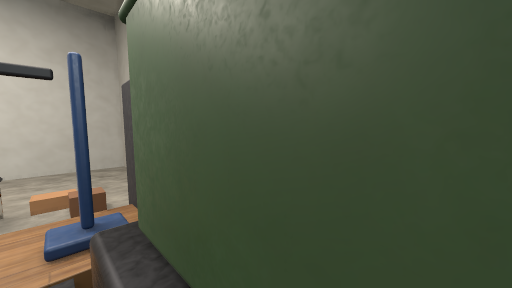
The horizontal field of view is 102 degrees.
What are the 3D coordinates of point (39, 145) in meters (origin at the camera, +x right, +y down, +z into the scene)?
(-5.069, 0.035, 4.849)

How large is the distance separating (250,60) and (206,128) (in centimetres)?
22.9

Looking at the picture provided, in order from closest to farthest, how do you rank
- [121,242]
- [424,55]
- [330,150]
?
[424,55] → [330,150] → [121,242]

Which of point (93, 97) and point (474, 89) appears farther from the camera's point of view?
point (93, 97)

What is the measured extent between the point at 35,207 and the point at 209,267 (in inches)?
129.87

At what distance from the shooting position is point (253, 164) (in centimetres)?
44.3

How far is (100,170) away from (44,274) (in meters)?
5.101

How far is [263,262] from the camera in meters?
0.440

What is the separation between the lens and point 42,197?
8.869 feet

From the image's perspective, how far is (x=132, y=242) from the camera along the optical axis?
3.511ft

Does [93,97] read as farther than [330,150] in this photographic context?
Yes

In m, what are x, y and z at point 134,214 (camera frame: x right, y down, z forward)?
(-1.232, 0.715, 2.100)

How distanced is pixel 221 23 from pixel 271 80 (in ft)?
0.733

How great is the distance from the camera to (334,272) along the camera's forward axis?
32.5cm

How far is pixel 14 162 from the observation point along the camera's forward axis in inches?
180.80

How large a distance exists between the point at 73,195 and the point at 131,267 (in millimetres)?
2386

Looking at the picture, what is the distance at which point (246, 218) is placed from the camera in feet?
1.546

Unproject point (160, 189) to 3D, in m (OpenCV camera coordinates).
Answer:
(-0.396, 0.189, 0.860)

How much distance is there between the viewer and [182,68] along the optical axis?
0.650 meters

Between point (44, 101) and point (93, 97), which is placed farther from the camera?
point (93, 97)

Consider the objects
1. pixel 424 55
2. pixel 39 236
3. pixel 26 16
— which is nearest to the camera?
pixel 424 55

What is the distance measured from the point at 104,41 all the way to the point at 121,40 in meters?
0.683

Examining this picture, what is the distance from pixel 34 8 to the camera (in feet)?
15.447
